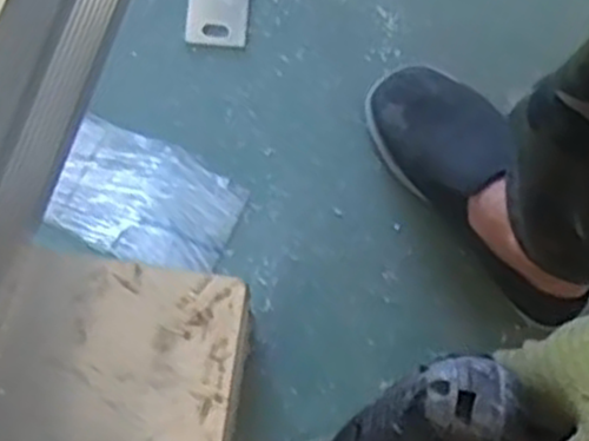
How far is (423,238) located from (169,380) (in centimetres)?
39.0

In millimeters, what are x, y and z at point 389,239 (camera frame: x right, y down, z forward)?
(82, 17, 786)

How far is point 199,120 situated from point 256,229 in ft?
0.37

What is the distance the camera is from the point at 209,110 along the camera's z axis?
81.3 cm

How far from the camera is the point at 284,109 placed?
81.1cm

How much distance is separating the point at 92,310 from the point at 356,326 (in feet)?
1.21

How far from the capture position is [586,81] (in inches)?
20.00

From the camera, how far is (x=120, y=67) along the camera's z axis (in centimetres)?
81.1

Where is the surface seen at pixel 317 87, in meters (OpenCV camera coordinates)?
(0.021, -0.120, 0.816)

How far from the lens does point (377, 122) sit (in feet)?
2.60

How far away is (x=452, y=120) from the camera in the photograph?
75.6 cm

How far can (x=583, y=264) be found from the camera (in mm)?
640

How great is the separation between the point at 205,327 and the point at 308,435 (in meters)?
0.34

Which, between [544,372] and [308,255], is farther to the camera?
[308,255]

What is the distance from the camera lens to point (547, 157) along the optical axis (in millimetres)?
576

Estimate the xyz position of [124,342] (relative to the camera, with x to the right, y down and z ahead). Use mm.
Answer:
(-84, 60, 444)

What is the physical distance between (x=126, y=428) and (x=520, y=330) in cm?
43.5

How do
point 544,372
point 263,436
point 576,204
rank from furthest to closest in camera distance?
point 263,436
point 576,204
point 544,372

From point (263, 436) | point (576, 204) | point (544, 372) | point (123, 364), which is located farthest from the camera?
point (263, 436)

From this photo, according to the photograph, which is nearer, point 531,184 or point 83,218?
point 531,184

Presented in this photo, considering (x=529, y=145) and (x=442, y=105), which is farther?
(x=442, y=105)

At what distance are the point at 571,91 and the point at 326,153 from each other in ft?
1.02

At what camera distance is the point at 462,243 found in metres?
0.78
